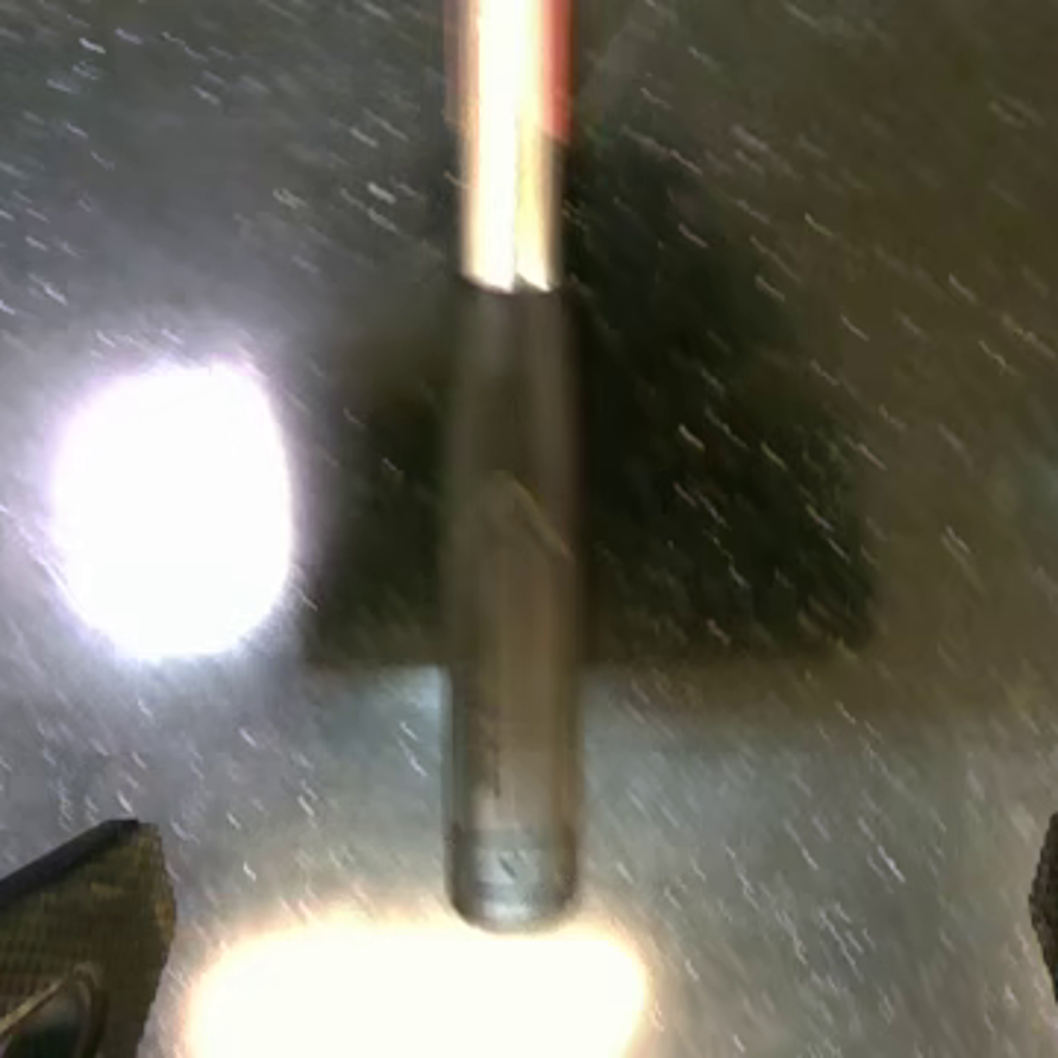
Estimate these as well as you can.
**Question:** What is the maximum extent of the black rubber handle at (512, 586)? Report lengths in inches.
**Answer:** 2.8 in

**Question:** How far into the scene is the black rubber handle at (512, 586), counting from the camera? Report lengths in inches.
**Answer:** 4.2 in

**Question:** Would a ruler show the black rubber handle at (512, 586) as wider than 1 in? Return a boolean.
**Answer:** False

